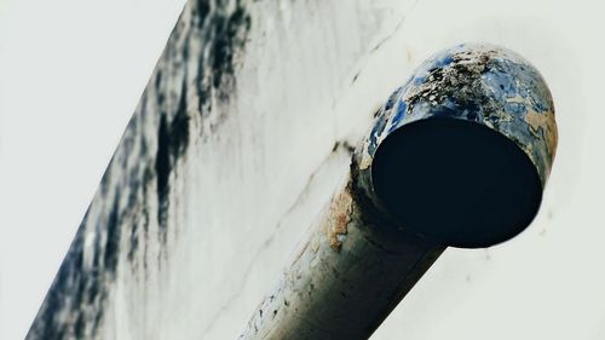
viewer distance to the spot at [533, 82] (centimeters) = 112.5
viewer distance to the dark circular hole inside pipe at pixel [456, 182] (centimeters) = 106.7
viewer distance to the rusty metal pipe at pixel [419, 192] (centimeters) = 108.3
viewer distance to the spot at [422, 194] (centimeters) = 108.2
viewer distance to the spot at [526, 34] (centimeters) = 157.0
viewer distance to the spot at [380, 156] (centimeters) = 108.5
